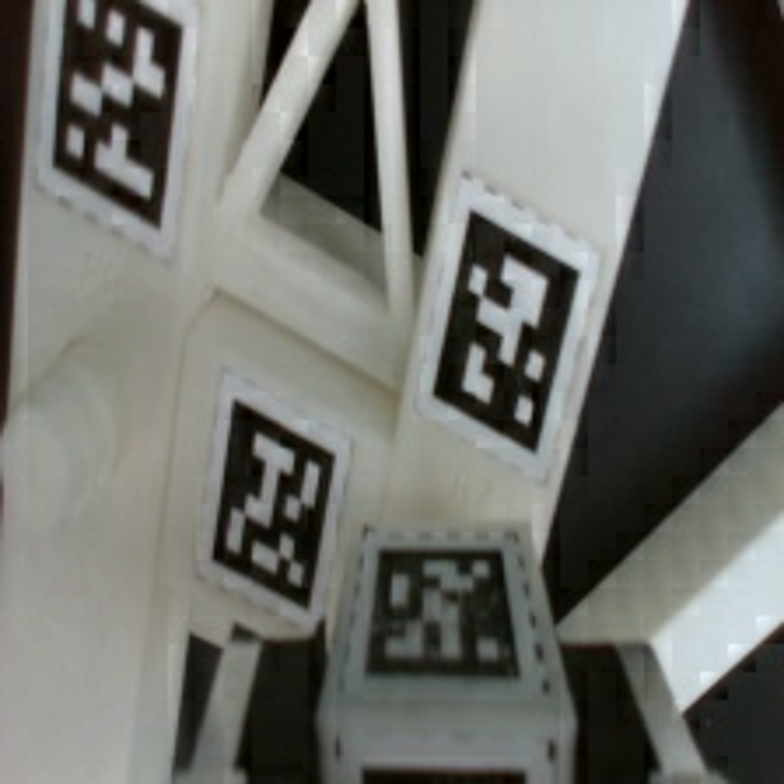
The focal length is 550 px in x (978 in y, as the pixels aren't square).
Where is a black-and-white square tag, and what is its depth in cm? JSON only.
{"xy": [512, 292], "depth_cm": 10.2}
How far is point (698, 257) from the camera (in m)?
0.189
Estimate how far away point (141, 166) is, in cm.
10.2
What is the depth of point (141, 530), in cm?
11.4
